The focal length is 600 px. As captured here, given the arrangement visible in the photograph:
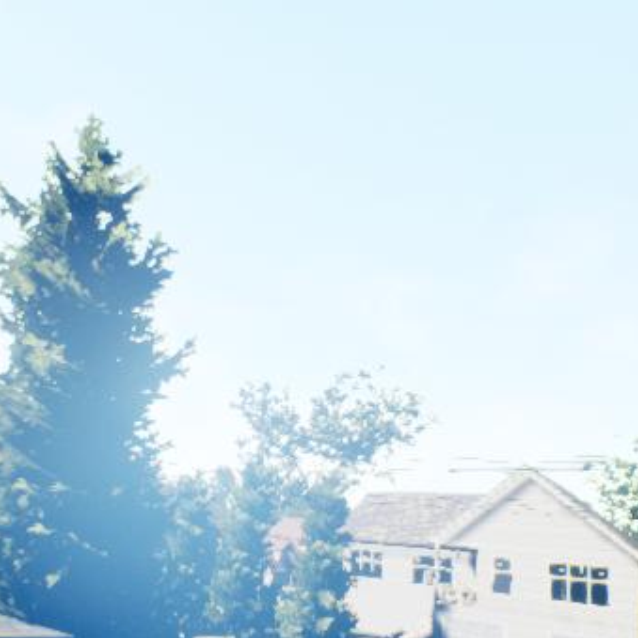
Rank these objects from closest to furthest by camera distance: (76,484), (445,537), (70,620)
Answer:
(70,620)
(76,484)
(445,537)

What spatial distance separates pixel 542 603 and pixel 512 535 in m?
3.65

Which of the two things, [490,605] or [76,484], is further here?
[490,605]

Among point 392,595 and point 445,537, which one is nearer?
point 445,537

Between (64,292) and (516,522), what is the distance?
28.1 m

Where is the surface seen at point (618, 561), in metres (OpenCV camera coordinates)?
(14.38, 12.03, 29.64)

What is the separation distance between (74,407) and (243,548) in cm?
2608

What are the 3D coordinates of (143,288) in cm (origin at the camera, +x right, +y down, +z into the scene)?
(-452, -67, 1520)

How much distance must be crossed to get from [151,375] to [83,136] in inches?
243

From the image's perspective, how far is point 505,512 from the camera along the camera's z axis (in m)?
33.4

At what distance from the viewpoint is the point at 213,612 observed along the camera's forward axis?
112 ft

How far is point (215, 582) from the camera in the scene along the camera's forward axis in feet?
115

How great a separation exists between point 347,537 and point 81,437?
24154 millimetres

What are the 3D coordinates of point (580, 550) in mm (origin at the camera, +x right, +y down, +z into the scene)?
(13068, 11928, 30691)

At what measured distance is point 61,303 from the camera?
14.2m

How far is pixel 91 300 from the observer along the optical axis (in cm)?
1332

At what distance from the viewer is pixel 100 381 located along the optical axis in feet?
45.7

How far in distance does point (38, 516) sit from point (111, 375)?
368cm

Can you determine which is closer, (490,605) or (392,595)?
(490,605)

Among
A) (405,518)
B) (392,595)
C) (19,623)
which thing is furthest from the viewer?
(405,518)

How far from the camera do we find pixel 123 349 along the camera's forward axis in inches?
553

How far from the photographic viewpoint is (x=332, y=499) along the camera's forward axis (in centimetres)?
3376

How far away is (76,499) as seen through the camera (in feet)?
41.9
